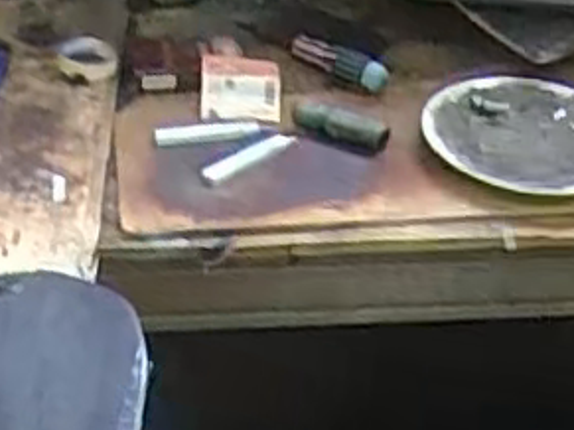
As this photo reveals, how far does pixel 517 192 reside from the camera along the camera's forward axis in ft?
2.864

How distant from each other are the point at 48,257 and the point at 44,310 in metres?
0.070

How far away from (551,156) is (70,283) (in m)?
0.395

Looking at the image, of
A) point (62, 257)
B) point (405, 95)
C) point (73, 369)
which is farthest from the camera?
point (405, 95)

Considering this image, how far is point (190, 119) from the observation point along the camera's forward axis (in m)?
0.941

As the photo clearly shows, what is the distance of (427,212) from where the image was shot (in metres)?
0.859

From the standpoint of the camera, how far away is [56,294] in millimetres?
730

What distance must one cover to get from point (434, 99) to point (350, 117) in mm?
78

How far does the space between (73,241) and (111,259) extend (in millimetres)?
51

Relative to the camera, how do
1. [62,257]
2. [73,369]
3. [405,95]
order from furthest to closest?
1. [405,95]
2. [62,257]
3. [73,369]

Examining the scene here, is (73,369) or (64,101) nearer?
(73,369)

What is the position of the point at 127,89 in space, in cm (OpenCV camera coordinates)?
(-13.2, -10.4, 97.7)

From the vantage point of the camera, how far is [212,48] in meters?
0.975

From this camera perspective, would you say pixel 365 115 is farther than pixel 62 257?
Yes

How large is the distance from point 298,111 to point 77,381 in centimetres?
33.6

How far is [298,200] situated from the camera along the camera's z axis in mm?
859

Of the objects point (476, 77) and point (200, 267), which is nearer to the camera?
point (200, 267)

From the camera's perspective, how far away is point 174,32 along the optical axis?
1016mm

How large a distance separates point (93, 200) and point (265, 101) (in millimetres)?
177

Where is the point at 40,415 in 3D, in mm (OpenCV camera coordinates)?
(-138, 112, 667)

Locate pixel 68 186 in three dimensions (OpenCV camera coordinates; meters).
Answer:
(-0.153, -0.020, 0.833)

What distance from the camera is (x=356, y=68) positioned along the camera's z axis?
3.168 feet

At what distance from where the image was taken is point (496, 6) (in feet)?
3.295
